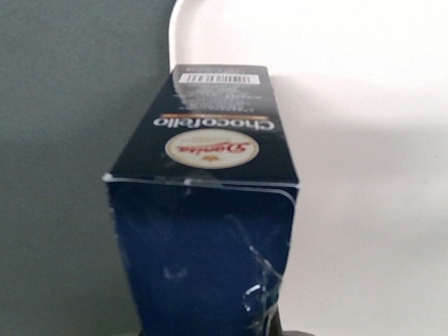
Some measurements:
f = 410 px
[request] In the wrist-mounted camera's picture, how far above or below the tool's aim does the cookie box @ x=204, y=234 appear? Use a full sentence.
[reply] According to the wrist camera, the cookie box @ x=204, y=234 sits relative to the claw's center line at 0.053 meters up.
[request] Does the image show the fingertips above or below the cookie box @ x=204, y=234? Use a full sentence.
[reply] In the image, the fingertips are below the cookie box @ x=204, y=234.
